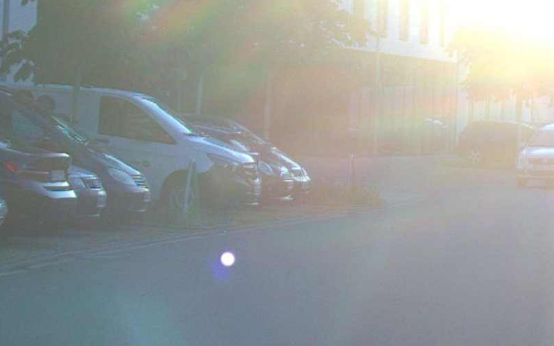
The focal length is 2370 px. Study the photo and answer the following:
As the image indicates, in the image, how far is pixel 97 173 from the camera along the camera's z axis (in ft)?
93.3

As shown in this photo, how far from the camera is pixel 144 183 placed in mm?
30719

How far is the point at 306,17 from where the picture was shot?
44.4 m

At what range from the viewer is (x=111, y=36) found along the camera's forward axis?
32.5 m

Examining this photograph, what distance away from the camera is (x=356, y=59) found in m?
45.3

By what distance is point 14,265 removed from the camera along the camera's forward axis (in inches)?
893

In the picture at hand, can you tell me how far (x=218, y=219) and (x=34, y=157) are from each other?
7696 mm

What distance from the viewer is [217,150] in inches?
1382

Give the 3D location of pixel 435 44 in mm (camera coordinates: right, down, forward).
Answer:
(5301, -4281, 79083)

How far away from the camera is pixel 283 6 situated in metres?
46.7

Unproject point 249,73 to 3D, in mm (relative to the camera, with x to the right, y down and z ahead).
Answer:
(-531, -1938, 46589)

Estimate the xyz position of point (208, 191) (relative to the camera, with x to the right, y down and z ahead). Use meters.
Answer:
(-1.00, 0.27, 34.99)

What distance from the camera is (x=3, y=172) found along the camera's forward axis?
23684mm
